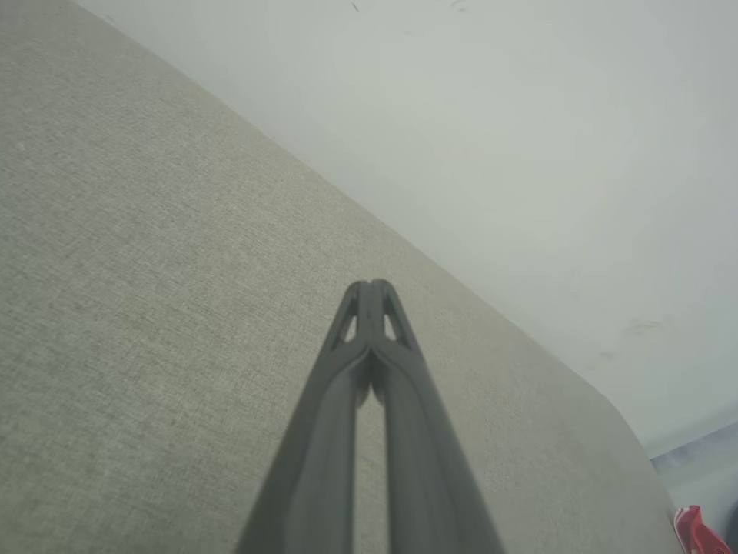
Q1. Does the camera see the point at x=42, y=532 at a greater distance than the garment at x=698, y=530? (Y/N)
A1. N

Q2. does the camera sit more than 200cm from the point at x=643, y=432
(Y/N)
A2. N

